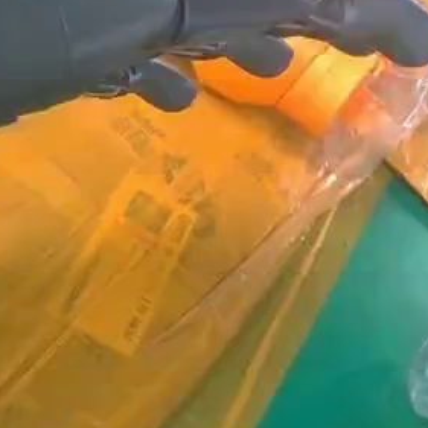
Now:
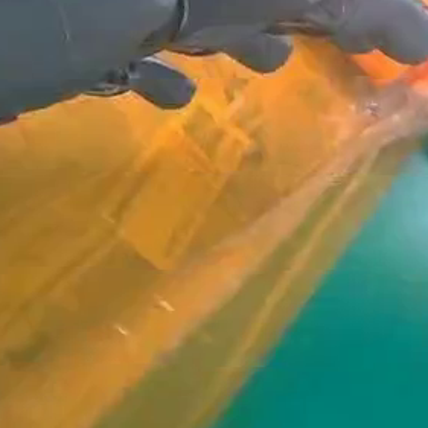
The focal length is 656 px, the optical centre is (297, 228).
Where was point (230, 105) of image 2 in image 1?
[170, 185]
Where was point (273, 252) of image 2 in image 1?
[245, 317]
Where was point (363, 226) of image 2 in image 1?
[339, 277]
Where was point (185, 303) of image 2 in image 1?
[159, 382]
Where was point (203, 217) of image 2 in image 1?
[161, 295]
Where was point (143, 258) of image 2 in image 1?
[103, 345]
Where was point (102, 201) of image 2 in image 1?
[50, 297]
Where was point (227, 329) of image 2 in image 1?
[209, 403]
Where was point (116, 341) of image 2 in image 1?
out of view
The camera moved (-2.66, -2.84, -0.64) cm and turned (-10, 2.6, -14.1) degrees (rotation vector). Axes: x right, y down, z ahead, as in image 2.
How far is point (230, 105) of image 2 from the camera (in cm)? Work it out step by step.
Same point in image 1: (170, 185)
Lens distortion: small
With the camera's turn undone = (170, 185) rotated by (10, -2.6, 14.1) degrees = (164, 33)
Parallax in y = 33 - 105 = -72 px
Pixels from centre = 33 - 228 = -195 px
Depth = (focal length * move down - pixels from centre * move ahead) / parallax = (656 * (-2.84) - (-195) * (-0.64)) / (-72) = (-1863.04 - 124.8) / (-72) = -1987.84 / (-72) = 27.6 cm
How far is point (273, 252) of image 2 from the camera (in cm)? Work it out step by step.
Same point in image 1: (245, 317)
Lens distortion: small
With the camera's turn undone = (245, 317) rotated by (10, -2.6, 14.1) degrees = (209, 184)
Parallax in y = 184 - 252 = -68 px
Pixels from centre = 184 - 228 = -44 px
Depth = (focal length * move down - pixels from centre * move ahead) / parallax = (656 * (-2.84) - (-44) * (-0.64)) / (-68) = (-1863.04 - 28.16) / (-68) = -1891.2 / (-68) = 27.8 cm
